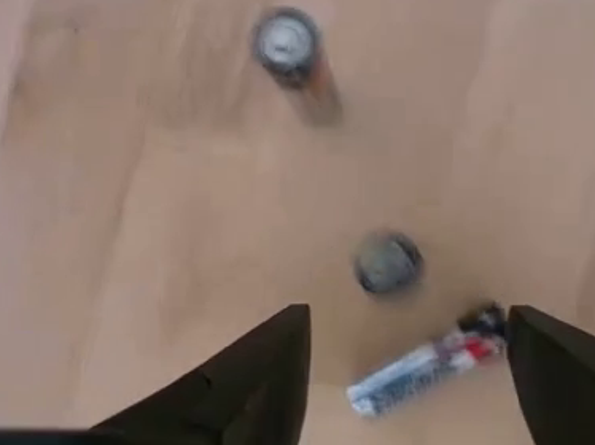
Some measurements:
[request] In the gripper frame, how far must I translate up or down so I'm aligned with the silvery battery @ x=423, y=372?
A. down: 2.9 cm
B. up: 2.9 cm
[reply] A. down: 2.9 cm
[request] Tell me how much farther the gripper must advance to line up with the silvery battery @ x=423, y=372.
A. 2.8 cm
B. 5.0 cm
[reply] A. 2.8 cm
